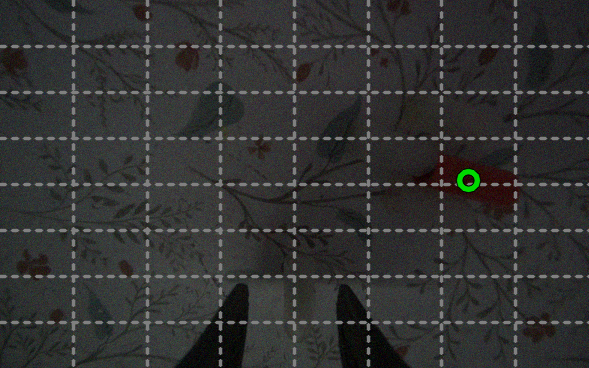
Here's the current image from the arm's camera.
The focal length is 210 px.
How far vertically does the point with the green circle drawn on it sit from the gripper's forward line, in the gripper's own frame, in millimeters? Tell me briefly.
Should be 47 mm up.
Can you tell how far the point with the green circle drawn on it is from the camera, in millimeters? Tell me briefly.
Roughly 88 mm.
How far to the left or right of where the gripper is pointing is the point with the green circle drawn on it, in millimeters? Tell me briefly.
77 mm to the right, more or less.
